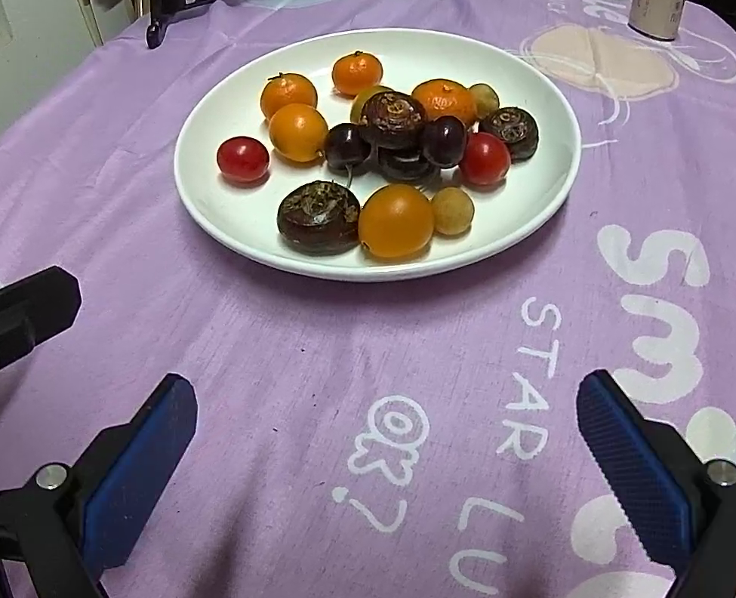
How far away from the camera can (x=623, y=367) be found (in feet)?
0.645

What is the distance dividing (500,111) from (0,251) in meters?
0.379

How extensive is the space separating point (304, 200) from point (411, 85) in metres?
0.165

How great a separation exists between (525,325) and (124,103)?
412 mm

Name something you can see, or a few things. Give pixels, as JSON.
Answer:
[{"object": "white plate", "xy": [216, 206]}]

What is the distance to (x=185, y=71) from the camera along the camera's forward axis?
0.395 m

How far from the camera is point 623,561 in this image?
14.6 centimetres

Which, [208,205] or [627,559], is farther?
[208,205]

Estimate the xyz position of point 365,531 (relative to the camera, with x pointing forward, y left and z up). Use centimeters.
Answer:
(17.0, 0.2, -9.4)

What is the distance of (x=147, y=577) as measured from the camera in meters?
0.156

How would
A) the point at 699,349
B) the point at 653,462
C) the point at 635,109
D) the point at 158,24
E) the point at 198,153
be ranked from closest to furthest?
the point at 653,462 → the point at 699,349 → the point at 198,153 → the point at 635,109 → the point at 158,24

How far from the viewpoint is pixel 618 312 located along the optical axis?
214 mm

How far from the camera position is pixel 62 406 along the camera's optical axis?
20.4 cm

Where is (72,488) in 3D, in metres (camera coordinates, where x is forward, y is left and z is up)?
(0.067, 0.054, -0.036)

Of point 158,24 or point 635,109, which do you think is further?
point 158,24

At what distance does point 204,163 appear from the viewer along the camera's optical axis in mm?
277

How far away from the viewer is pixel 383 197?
220 mm

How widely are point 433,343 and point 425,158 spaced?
10.7 cm
